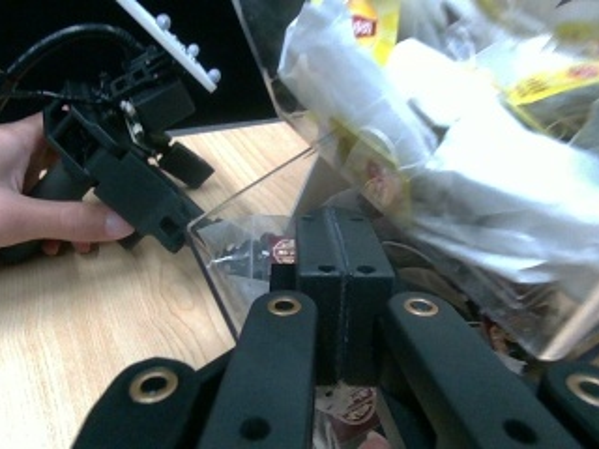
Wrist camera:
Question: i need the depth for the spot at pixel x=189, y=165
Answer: 12.1 in

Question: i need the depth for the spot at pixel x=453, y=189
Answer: 3.4 in

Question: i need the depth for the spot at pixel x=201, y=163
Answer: 12.3 in

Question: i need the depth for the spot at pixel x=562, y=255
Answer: 3.1 in

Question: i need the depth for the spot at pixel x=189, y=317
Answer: 9.3 in

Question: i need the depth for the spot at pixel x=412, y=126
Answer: 3.6 in

